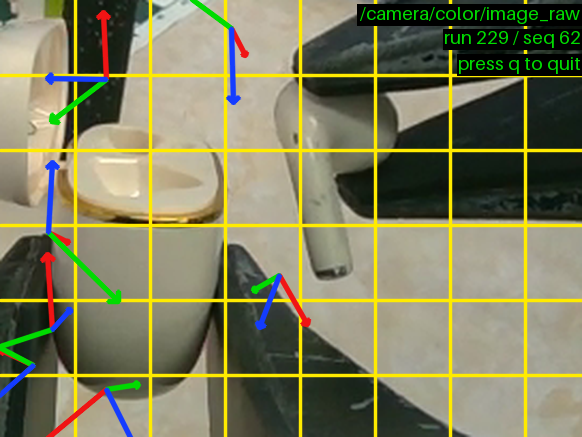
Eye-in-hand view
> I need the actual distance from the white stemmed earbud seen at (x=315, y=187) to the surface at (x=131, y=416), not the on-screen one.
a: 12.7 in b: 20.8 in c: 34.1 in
a: 12.7 in
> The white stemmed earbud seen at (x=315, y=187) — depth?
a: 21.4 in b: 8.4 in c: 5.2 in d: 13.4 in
c: 5.2 in
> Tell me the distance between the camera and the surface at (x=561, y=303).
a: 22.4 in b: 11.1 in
a: 22.4 in
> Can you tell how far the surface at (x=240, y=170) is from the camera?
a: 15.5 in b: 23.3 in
b: 23.3 in
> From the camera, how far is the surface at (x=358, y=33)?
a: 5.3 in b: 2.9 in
a: 5.3 in
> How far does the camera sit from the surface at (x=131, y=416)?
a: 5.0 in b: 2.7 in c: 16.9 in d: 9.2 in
c: 16.9 in
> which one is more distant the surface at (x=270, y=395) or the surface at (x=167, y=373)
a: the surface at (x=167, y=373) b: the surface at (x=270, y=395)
a: the surface at (x=167, y=373)
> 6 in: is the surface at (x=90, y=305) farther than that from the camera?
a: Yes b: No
b: No
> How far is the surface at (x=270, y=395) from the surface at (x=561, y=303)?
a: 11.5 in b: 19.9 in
b: 19.9 in
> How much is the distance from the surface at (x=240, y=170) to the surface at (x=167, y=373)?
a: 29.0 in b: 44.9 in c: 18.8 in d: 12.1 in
c: 18.8 in
